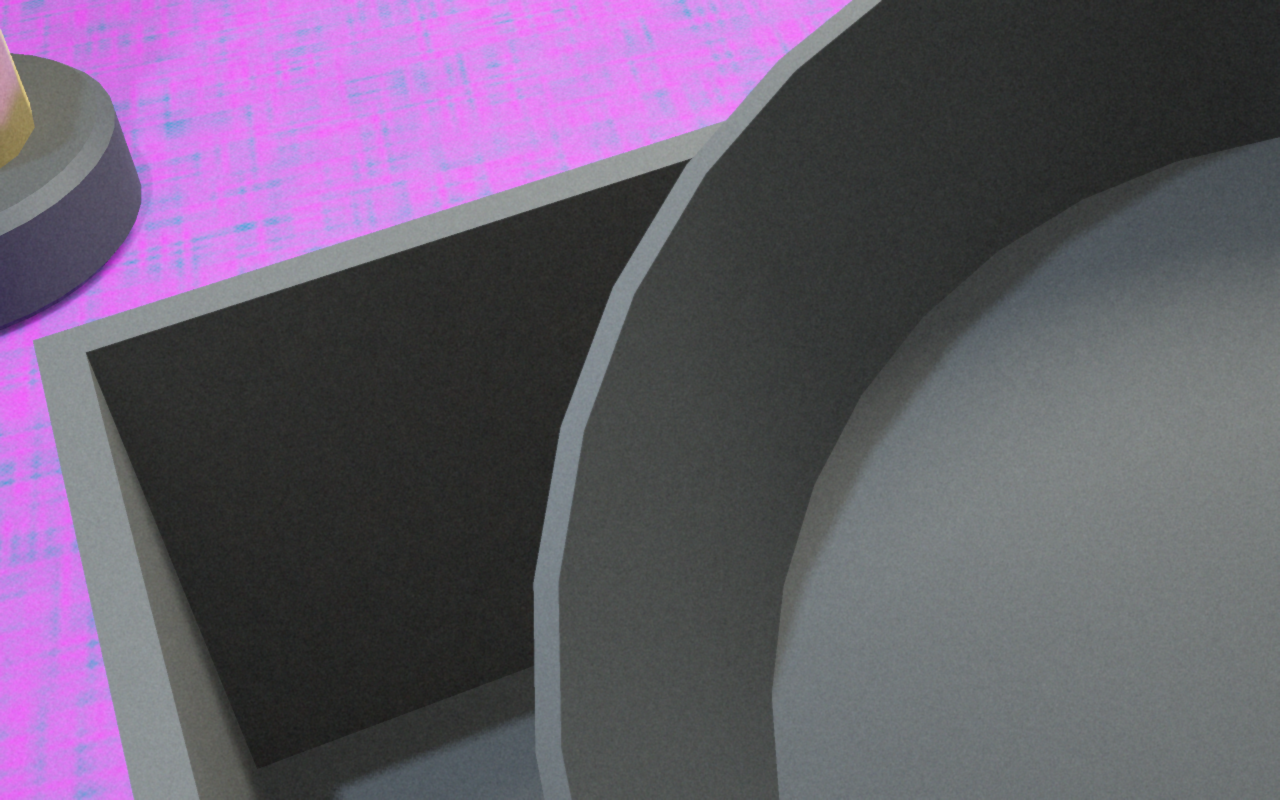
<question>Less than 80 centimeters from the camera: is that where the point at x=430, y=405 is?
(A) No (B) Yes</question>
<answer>(B)</answer>
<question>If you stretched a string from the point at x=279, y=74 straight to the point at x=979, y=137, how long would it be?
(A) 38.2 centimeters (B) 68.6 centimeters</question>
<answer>(A)</answer>
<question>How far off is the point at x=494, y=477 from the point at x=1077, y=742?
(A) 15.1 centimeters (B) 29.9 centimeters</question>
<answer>(A)</answer>
